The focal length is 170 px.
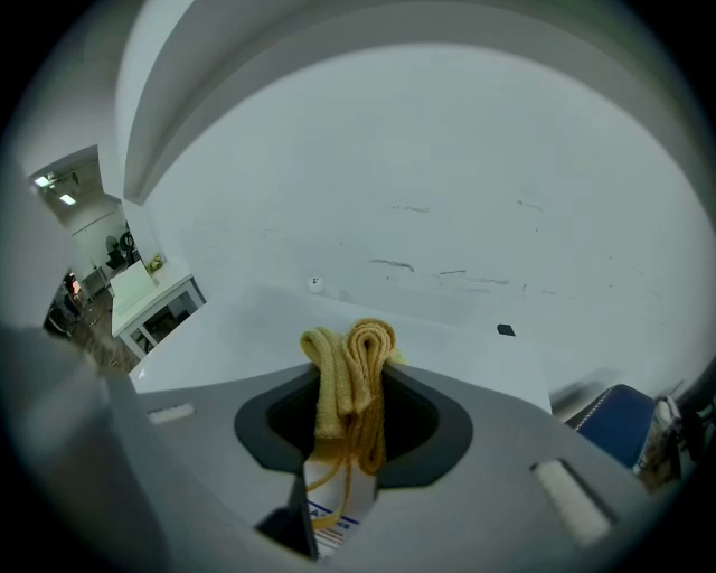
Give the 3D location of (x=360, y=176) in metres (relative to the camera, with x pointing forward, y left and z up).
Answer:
(0.237, -0.005, 0.165)

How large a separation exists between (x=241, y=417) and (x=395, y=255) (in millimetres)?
281

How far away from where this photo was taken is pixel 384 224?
0.866ft

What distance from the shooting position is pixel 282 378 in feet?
0.243

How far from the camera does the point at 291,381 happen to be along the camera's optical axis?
0.073m

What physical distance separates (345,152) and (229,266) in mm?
557

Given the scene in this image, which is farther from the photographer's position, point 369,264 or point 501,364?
point 369,264

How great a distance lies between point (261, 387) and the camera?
0.206 ft

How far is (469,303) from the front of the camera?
0.276 meters

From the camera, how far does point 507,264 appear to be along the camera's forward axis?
21.6 cm

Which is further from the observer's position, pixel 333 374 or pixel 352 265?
pixel 352 265

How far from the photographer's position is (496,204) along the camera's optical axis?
18.4cm

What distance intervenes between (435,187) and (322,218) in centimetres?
19.8

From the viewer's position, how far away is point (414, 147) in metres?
0.189

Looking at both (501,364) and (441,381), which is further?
(501,364)

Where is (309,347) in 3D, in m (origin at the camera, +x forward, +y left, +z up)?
(0.095, 0.029, -0.039)

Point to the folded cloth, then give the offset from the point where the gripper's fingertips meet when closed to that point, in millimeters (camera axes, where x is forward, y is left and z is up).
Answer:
[351,364], offset (-23, -4, 10)

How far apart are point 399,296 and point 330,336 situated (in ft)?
0.826
